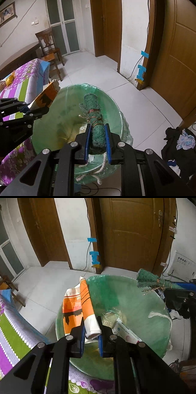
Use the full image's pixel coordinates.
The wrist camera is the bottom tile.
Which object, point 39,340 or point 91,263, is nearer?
point 39,340

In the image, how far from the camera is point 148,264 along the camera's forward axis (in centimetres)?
118.6

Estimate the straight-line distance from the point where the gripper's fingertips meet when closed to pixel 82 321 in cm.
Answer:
3.0

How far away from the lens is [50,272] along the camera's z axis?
1557mm

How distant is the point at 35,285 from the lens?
1.38 m

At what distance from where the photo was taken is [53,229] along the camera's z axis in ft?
3.83

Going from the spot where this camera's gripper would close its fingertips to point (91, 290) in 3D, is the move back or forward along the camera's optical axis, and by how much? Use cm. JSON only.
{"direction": "forward", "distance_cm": 12.7}

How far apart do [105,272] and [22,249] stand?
210.5 cm

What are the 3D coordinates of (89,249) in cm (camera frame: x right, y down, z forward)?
(-10.5, -61.7, 111.5)

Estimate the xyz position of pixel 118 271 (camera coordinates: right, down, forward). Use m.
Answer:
(0.318, -0.378, 1.394)

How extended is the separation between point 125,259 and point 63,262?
47.94 inches

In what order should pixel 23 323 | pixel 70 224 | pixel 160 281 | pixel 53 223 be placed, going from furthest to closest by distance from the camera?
pixel 53 223 > pixel 70 224 > pixel 23 323 > pixel 160 281

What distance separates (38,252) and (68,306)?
2054 millimetres

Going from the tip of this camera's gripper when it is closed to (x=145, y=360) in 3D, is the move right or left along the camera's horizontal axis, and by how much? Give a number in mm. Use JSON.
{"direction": "right", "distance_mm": 45}

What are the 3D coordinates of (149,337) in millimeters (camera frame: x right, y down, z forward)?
(140, 108, 199)

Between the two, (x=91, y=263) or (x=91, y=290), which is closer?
(x=91, y=290)

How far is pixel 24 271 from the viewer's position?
5.922 feet

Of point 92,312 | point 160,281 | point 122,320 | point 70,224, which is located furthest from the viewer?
point 70,224

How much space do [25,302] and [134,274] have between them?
5.869 feet

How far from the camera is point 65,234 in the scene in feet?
3.32

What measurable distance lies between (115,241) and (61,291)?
103.9cm

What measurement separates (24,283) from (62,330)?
6.561ft

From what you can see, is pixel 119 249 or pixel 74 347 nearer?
pixel 74 347

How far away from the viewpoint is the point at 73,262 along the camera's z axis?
1384 millimetres

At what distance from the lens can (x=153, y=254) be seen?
3.400ft

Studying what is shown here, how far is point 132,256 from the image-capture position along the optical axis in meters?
1.20

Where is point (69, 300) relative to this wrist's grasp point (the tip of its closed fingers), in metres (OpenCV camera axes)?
(-0.034, -0.030, 0.008)
